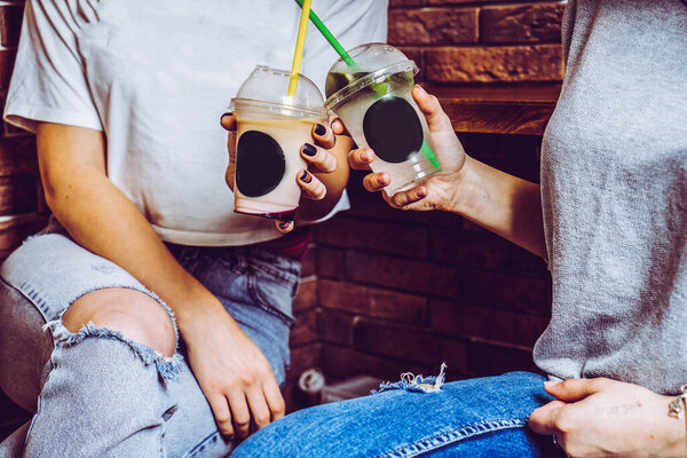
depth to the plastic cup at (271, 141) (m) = 1.030
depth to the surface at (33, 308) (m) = 1.135
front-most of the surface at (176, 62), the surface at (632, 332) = surface at (632, 332)
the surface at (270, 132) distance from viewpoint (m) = 1.027
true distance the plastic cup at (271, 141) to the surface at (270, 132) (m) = 0.009
